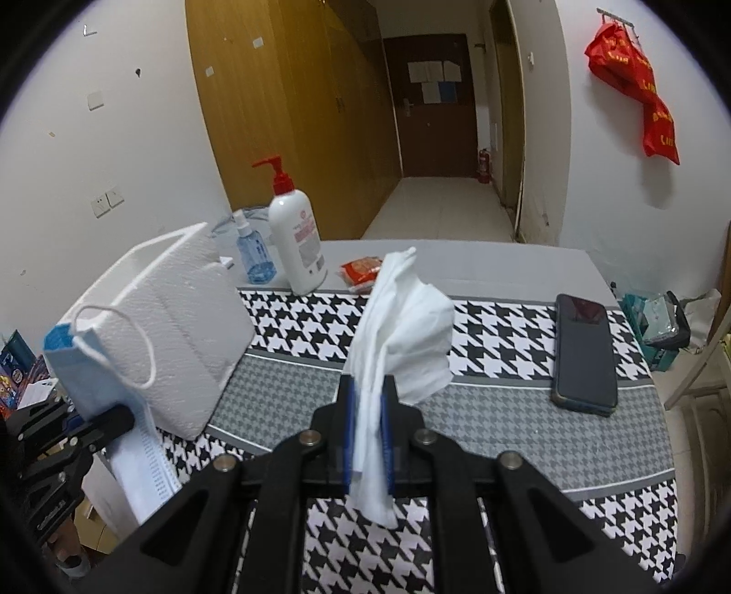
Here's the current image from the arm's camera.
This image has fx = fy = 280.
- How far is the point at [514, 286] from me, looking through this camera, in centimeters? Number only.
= 34.2
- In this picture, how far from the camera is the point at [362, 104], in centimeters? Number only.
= 194.1
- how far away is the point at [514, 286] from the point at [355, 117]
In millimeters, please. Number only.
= 2139
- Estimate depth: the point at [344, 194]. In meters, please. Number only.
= 1.828
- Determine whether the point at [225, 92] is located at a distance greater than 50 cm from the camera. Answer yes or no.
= Yes.
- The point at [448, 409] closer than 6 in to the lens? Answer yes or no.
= No.
